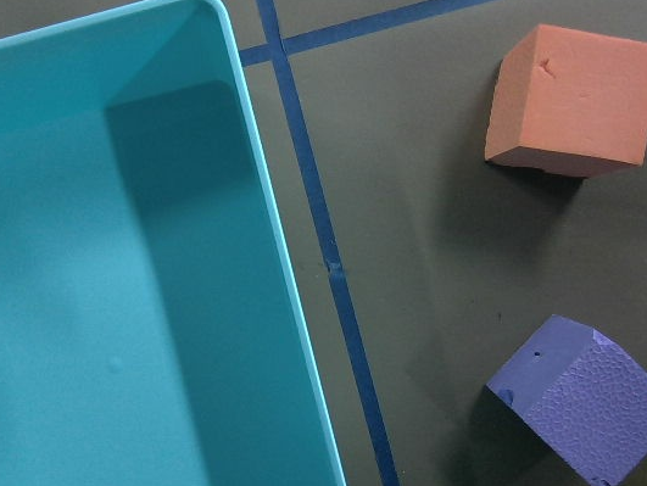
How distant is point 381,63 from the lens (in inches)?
13.32

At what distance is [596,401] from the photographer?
0.951 feet

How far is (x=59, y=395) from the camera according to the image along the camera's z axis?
33.6cm

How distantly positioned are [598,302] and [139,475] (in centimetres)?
29.7

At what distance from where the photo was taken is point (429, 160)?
0.34 m

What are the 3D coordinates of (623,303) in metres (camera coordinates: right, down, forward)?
(0.180, 0.037, 0.348)

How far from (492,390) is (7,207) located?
308mm

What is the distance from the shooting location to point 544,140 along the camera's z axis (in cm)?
28.6

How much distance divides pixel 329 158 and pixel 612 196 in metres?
0.17

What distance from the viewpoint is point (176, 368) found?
33.9 centimetres

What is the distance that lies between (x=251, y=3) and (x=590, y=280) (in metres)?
0.26

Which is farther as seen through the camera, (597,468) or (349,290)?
(349,290)

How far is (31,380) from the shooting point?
1.101 feet

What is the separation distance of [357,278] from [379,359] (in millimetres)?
51

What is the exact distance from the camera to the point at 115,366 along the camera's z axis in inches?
13.27

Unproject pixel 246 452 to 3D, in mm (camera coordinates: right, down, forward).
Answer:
(-47, 128, 342)

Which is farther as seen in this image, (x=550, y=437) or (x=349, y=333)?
(x=349, y=333)

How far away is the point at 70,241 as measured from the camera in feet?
1.10

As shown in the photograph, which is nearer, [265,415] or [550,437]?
[550,437]

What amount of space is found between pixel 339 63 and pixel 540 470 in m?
0.27

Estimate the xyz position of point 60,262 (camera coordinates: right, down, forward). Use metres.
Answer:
(-0.158, 0.012, 0.334)
